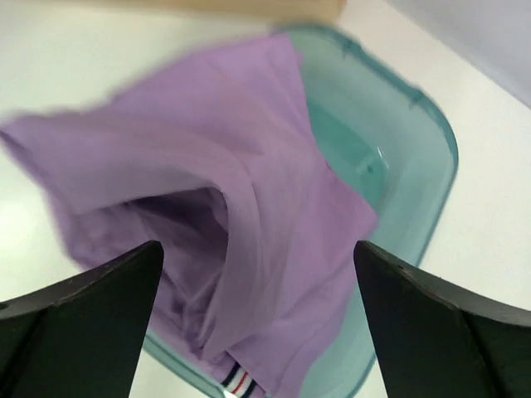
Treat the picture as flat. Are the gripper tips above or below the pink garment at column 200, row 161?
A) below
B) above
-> A
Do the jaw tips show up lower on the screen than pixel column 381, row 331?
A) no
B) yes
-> A
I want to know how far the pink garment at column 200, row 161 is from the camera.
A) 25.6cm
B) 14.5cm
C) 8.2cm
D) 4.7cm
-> B
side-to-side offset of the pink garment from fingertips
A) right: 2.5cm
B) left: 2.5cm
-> B
